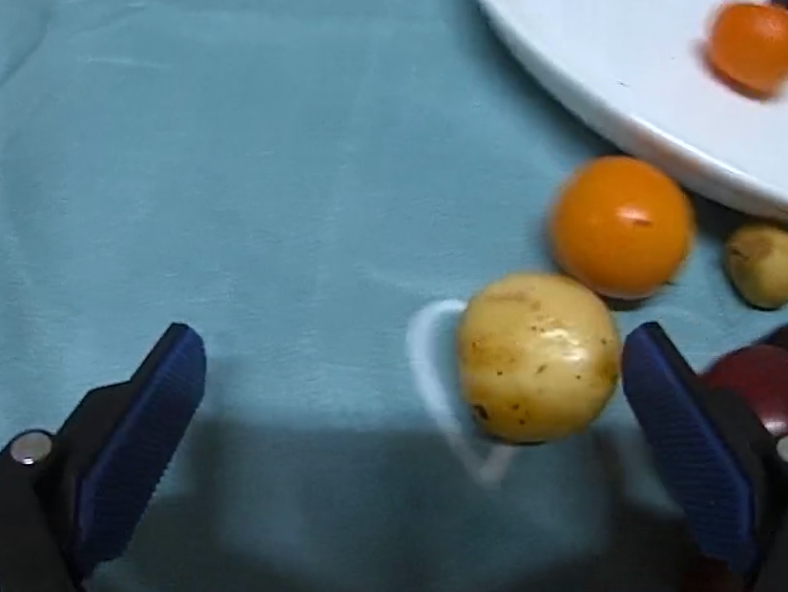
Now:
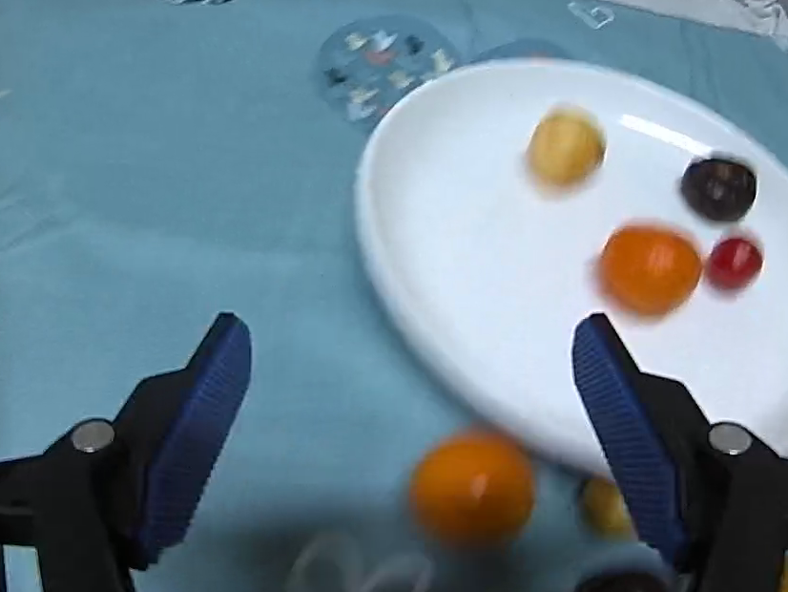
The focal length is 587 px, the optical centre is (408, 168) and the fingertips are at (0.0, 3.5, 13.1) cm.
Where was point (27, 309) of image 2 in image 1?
[93, 79]
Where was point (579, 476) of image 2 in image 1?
[727, 225]
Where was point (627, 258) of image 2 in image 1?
[732, 30]
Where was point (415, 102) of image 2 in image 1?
out of view
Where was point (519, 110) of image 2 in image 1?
out of view
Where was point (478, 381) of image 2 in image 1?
[613, 106]
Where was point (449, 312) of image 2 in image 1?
[563, 65]
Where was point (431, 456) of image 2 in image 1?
[569, 183]
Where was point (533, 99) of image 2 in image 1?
out of view
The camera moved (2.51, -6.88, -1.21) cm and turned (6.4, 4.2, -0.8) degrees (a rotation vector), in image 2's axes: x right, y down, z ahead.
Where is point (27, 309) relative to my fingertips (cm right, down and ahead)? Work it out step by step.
Match in image 1: (93, 79)
Lens distortion: too large to triangulate
Estimated depth ≈ 19.5 cm
Right of the camera ≈ -15.4 cm
Down from the camera ≈ 5.7 cm
Offset = (right, down, depth) - fingertips = (-15.4, 5.7, 19.5) - (0.0, 3.5, 13.1) = (-15.4, 2.2, 6.4) cm
Between the fingers? no
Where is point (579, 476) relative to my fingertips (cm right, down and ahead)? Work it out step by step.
Match in image 1: (727, 225)
Lens distortion: too large to triangulate
Estimated depth ≈ 18.4 cm
Right of the camera ≈ 6.1 cm
Down from the camera ≈ 11.1 cm
Offset = (right, down, depth) - fingertips = (6.1, 11.1, 18.4) - (0.0, 3.5, 13.1) = (6.1, 7.6, 5.3) cm
Between the fingers? no
